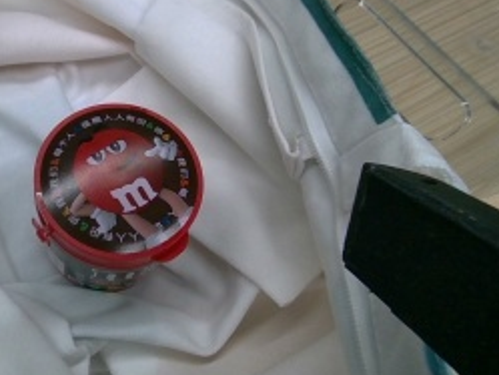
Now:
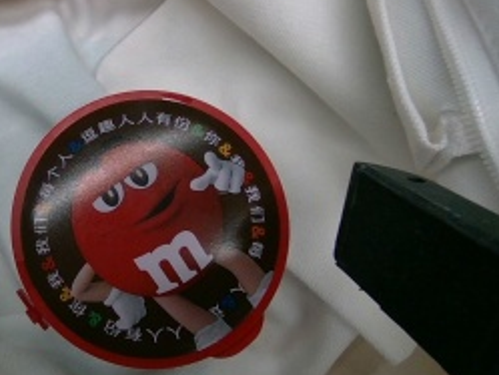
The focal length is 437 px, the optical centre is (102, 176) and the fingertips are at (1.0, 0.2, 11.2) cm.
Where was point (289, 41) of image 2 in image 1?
[212, 101]
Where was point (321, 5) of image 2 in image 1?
[231, 79]
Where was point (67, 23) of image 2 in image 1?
[63, 84]
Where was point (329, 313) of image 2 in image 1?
[241, 279]
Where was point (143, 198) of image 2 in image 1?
[117, 158]
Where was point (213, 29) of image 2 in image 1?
[164, 95]
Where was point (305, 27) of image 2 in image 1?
[221, 92]
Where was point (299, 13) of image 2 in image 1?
[217, 83]
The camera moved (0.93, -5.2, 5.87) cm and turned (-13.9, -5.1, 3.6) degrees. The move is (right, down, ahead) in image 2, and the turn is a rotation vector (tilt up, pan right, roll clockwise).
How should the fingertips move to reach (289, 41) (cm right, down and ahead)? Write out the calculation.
Same point in image 1: (212, 101)
Lens distortion: small
Corrected for the turn = (212, 101) rotated by (13.9, 5.1, -3.6) degrees = (256, -28)
Shift in y = -28 - 41 = -69 px
Pixels from centre = -28 - 176 = -204 px
Depth = (focal length * move down - pixels from centre * move ahead) / shift = (437 * (-5.2) - (-204) * 5.87) / (-69) = (-2272.4 - (-1197.48)) / (-69) = -1074.92 / (-69) = 15.6 cm
Right of the camera = (x - centre x) * depth / focal length = (289 - 102) * 15.6 / 437 = 6.7 cm
Down from the camera = (y - centre y) * depth / focal length = (41 - 176) * 15.6 / 437 = -4.8 cm
Offset = (right, down, depth) - fingertips = (6.7, -4.8, 15.6) - (1.0, 0.2, 11.2) = (5.7, -5.0, 4.4) cm
Would closing now pinch that exact spot? no
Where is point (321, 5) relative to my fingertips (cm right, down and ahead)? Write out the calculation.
Same point in image 1: (231, 79)
Lens distortion: small
Corrected for the turn = (231, 79) rotated by (13.9, 5.1, -3.6) degrees = (278, -57)
Shift in y = -57 - 5 = -62 px
Pixels from centre = -57 - 176 = -233 px
Depth = (focal length * move down - pixels from centre * move ahead) / shift = (437 * (-5.2) - (-233) * 5.87) / (-62) = (-2272.4 - (-1367.71)) / (-62) = -904.69 / (-62) = 14.6 cm
Right of the camera ~ 7.5 cm
Down from the camera ~ -5.8 cm
Offset = (right, down, depth) - fingertips = (7.5, -5.8, 14.6) - (1.0, 0.2, 11.2) = (6.5, -6.0, 3.4) cm
Would closing now pinch that exact spot? no
